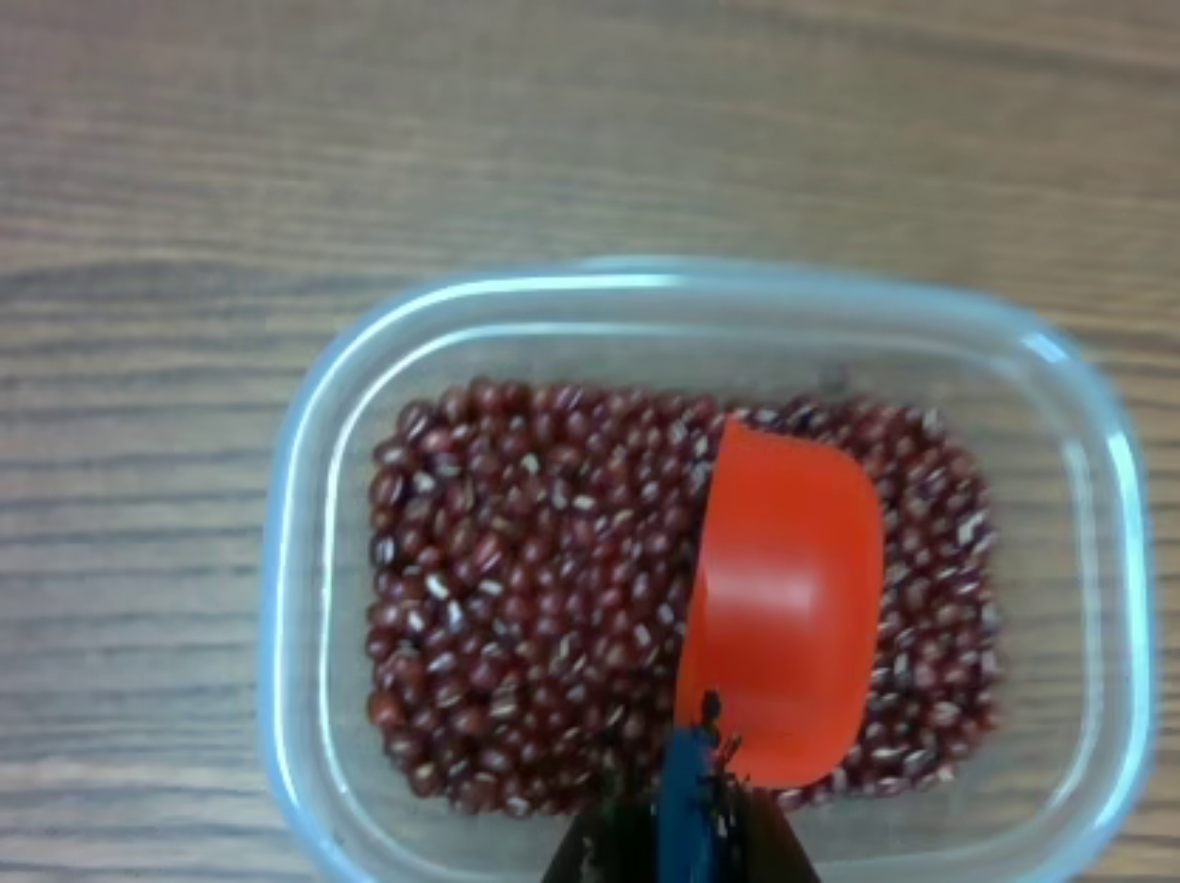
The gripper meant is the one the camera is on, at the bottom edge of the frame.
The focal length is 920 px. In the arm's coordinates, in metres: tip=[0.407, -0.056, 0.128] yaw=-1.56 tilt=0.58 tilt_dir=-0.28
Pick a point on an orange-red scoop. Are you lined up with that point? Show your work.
Orange-red scoop: at (779, 629)
Where the gripper would land: (709, 842)
Error right in the picture ≈ 0.018 m
Error up in the picture ≈ 0.022 m
Picture right, in the arm's axes = (cos(yaw), sin(yaw)) = (cos(-1.56), sin(-1.56)) = (0.011, -1.000)
Picture up, in the arm's axes = (-sin(yaw), cos(yaw)) = (1.000, 0.011)
Move = error right × picture right + error up × picture up = 0.018 × (0.011, -1.000) + 0.022 × (1.000, 0.011) = (0.022, -0.018) m
Goal = tip + move = (0.407, -0.056) + (0.022, -0.018) = (0.429, -0.074) m
Distance to move = √(0.022² + (-0.018)²) = 0.028 m
Lined up (within 0.02 m)? 0.028 ≥ 0.02, so no
